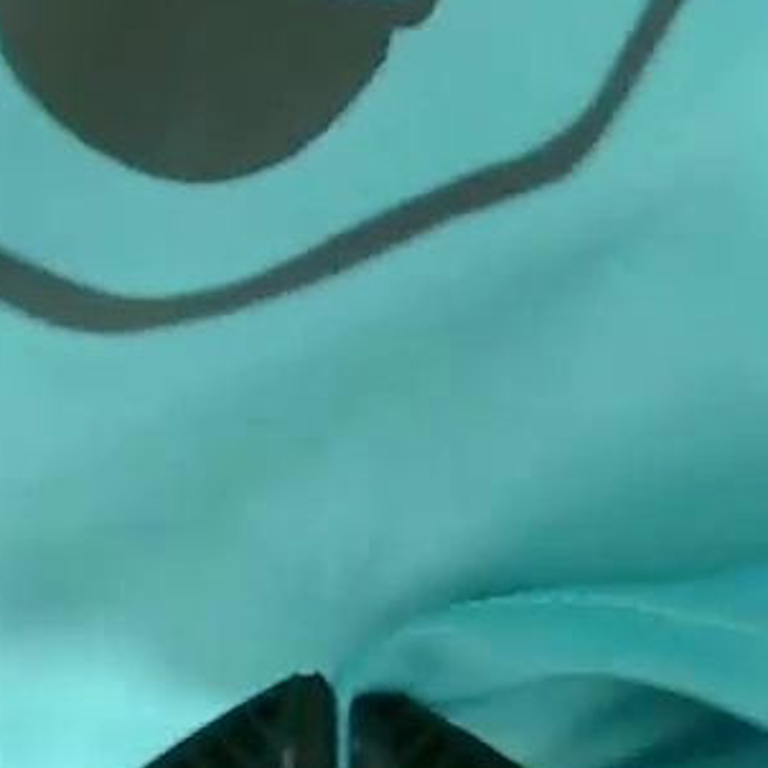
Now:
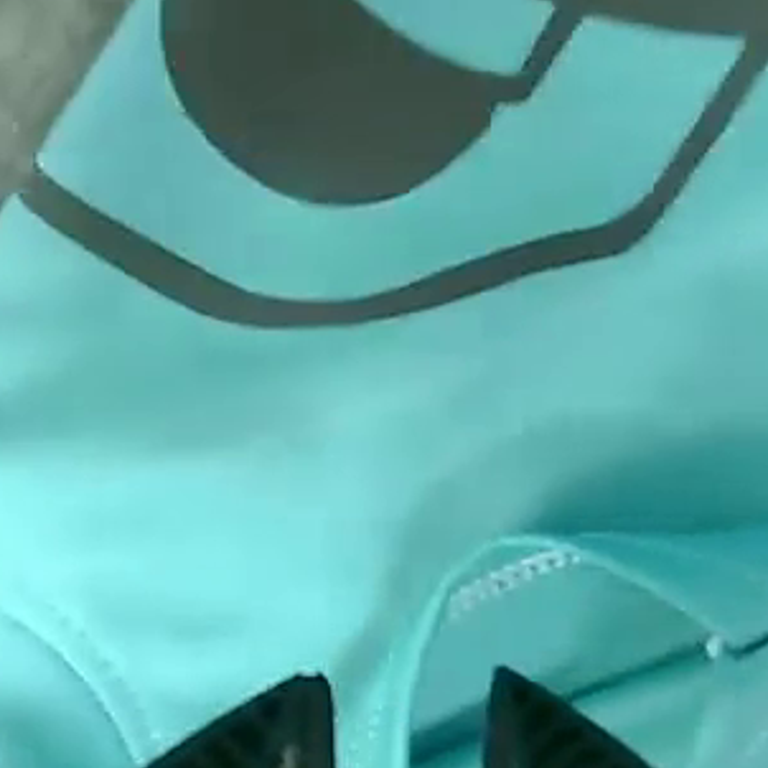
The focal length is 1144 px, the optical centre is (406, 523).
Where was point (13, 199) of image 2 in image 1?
out of view
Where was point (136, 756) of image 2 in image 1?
out of view
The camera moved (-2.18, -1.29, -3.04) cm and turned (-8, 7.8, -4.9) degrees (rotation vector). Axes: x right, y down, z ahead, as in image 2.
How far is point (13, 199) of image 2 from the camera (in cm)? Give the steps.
Same point in image 1: out of view, so can't triangulate
Depth ~ 13.3 cm
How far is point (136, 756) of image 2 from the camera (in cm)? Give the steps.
Same point in image 1: out of view, so can't triangulate
Depth ~ 15.8 cm
